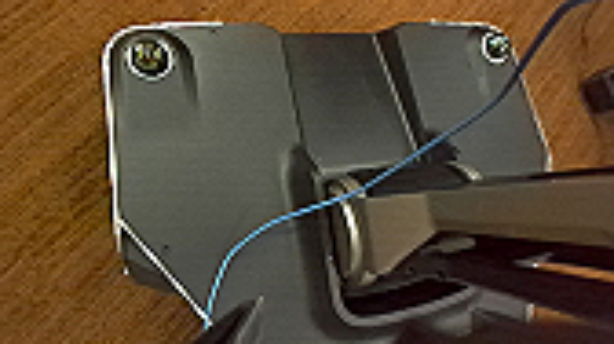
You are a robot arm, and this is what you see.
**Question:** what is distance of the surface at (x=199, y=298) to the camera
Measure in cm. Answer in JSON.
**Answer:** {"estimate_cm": 37.0}

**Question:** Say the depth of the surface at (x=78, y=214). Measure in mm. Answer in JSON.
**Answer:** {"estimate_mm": 621}

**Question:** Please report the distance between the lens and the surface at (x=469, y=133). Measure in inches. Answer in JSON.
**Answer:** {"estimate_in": 20.9}

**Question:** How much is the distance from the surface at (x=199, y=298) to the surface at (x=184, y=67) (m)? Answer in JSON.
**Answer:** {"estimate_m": 0.285}

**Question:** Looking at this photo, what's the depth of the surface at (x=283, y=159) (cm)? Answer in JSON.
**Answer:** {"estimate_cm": 43.1}

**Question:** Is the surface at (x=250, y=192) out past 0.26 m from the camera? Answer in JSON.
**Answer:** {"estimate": true}

